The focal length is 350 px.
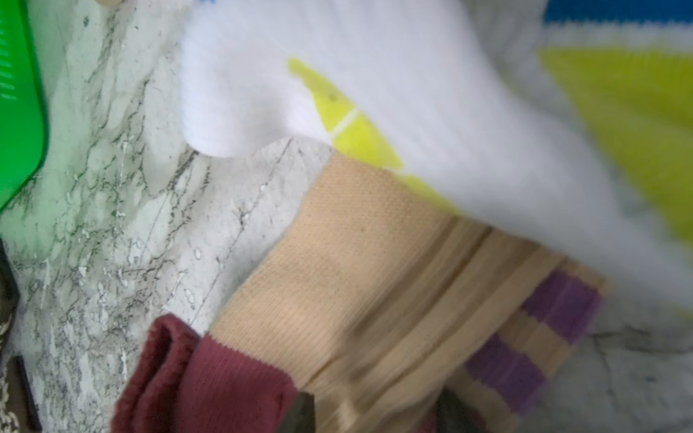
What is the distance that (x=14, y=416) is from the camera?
13.62 inches

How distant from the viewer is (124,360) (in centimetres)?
22.5

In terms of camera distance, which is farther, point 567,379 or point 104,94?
point 104,94

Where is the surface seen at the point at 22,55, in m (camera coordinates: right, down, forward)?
(-0.217, -0.101, 0.251)

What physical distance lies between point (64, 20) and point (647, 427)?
334mm

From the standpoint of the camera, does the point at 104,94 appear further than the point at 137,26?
Yes

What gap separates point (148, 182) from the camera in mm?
194

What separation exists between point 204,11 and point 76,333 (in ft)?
0.91

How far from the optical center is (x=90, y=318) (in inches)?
9.80

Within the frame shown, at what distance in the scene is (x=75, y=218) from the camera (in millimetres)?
252

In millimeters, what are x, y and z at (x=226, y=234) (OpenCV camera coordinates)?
(-53, 8, 159)

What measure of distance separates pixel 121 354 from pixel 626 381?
258 millimetres

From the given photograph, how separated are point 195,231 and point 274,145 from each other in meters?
0.07

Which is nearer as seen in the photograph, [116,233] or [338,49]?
[338,49]

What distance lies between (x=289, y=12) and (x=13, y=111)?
26.9 centimetres

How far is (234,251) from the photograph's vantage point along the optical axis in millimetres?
157

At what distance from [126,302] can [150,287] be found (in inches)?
1.26

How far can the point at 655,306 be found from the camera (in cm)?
7.2

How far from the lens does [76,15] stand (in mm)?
223

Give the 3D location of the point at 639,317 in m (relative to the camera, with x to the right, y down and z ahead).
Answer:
(0.068, 0.022, 0.074)

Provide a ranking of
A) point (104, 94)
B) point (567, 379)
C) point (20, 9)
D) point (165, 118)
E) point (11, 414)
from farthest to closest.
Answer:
point (11, 414)
point (20, 9)
point (104, 94)
point (165, 118)
point (567, 379)

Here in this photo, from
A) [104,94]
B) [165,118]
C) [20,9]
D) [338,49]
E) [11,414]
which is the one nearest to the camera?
[338,49]

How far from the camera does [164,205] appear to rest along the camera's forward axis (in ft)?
0.61
